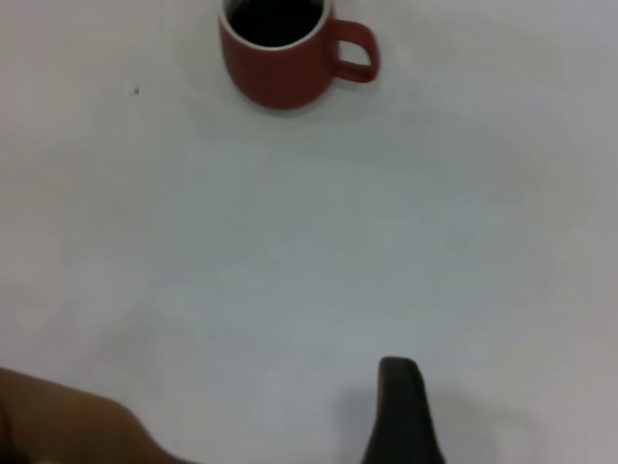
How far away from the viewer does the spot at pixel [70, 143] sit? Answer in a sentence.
It's about 49.3 centimetres away.
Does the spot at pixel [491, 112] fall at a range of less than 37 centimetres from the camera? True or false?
False
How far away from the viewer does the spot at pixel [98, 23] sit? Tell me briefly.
Around 52.4 centimetres.
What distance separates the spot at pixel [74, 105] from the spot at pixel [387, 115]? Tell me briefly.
roughly 26.5 centimetres
